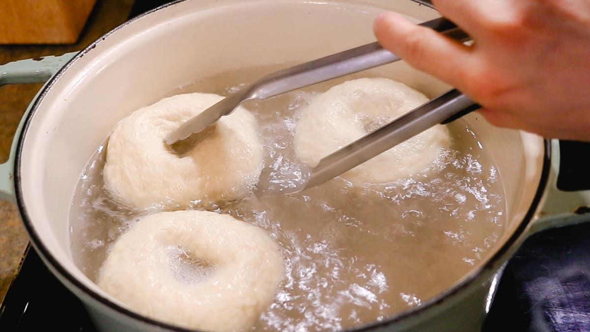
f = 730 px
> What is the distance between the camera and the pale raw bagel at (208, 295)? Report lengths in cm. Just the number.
41.2
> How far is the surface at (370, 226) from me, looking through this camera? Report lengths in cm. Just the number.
46.8
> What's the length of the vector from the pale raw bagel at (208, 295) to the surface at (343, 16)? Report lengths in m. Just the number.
0.245
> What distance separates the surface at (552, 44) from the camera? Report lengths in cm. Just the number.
31.5
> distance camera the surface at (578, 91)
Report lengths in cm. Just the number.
32.0
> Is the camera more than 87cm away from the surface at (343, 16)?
No.
